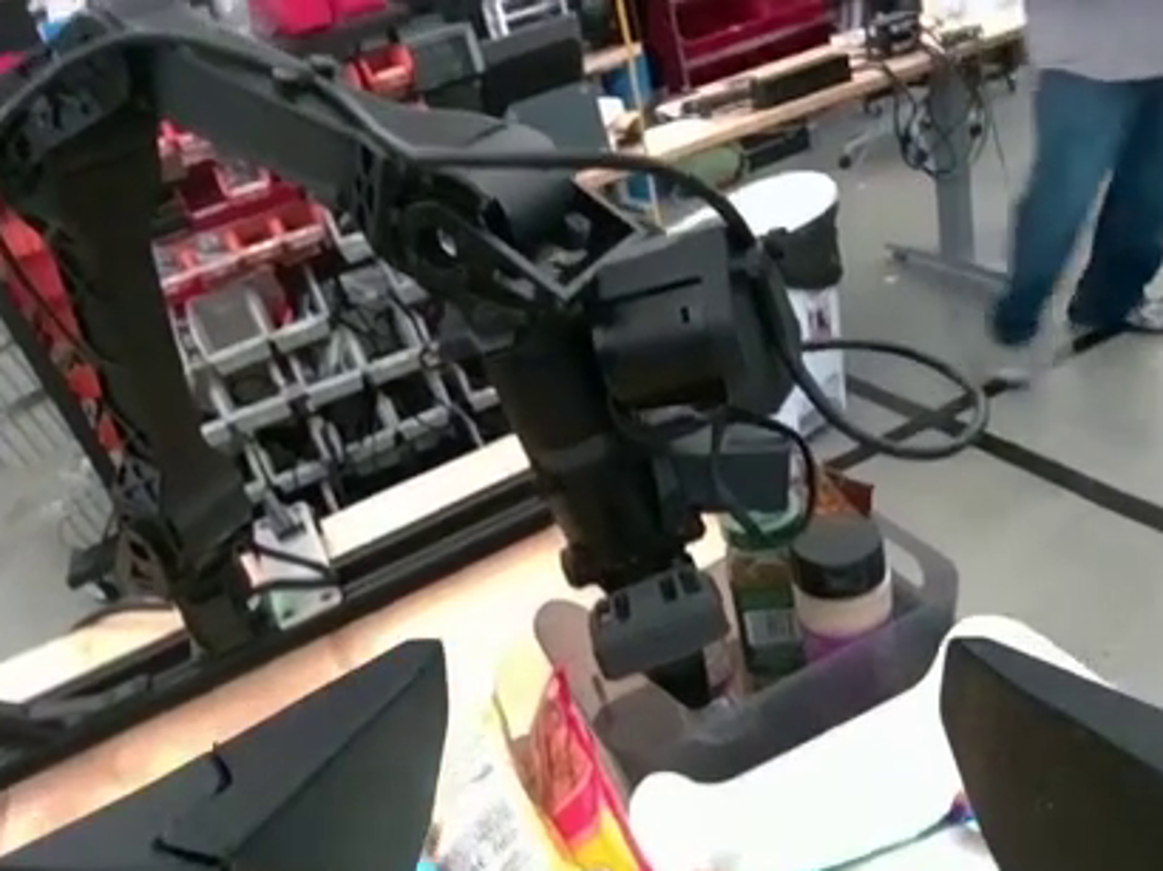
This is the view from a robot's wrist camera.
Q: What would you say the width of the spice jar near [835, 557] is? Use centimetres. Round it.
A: A grasp on the spice jar near [835, 557] requires a jaw opening of about 5 cm.
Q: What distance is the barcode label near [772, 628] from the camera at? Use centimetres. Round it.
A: The barcode label near [772, 628] appears at a camera distance of 50 cm.
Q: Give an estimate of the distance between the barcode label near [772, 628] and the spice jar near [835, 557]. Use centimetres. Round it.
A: The distance separating the barcode label near [772, 628] and the spice jar near [835, 557] is roughly 8 cm.
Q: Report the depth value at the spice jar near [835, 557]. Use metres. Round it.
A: The spice jar near [835, 557] lies at roughly 0.43 m from the camera.
